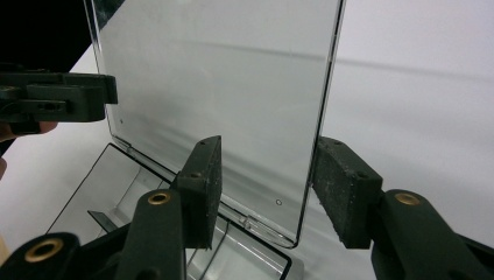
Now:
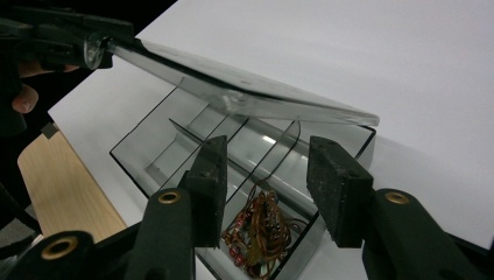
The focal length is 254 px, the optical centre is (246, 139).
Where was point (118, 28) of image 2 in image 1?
moved
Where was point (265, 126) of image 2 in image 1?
hidden
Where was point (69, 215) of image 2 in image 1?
out of view
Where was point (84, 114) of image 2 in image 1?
[14, 192]
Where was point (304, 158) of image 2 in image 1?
[237, 252]
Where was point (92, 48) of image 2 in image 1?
moved
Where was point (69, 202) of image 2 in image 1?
out of view
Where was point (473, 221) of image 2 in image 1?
out of view
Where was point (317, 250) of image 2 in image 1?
out of view
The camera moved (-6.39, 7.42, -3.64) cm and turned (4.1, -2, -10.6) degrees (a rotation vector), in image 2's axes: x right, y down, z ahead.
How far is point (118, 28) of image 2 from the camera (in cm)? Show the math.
Same point in image 1: it moved, so can't triangulate
Estimated depth ≈ 20.7 cm
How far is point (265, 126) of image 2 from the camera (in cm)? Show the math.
Same point in image 1: hidden, so can't triangulate
Estimated depth ≈ 24.1 cm
